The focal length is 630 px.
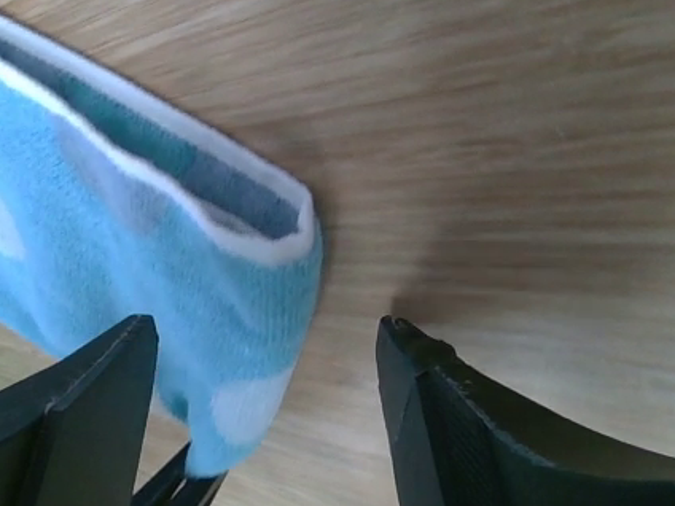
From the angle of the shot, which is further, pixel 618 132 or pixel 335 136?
pixel 335 136

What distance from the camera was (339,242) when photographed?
0.486 ft

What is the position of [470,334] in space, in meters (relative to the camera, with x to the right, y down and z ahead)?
(0.030, 0.018, 0.144)

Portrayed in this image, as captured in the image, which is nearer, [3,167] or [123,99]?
[123,99]

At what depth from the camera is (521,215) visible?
11.8 cm

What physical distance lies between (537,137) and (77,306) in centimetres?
16.5

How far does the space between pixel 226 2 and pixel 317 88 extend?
0.03m

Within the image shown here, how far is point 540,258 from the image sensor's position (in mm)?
122

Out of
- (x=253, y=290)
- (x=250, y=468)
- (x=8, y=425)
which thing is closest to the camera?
(x=8, y=425)

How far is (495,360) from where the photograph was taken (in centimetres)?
14.4

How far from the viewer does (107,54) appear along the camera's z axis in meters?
0.15

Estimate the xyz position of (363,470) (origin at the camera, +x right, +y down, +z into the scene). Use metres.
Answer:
(0.008, 0.072, 0.209)

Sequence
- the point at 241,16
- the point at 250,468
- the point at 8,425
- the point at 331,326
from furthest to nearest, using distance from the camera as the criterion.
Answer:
the point at 250,468 > the point at 331,326 > the point at 241,16 > the point at 8,425

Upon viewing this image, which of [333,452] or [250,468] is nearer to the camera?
[333,452]

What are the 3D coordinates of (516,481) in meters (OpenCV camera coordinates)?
(0.018, 0.024, 0.067)

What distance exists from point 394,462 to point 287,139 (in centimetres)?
7.3

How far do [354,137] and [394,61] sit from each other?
1.9 centimetres

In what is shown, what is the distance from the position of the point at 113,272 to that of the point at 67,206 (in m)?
0.02

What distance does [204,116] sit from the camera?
14.6 cm

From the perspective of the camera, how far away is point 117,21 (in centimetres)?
14.2

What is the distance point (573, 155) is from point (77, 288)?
162 millimetres

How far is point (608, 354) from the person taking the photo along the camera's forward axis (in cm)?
12.7

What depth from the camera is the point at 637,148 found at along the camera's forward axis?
0.10 metres
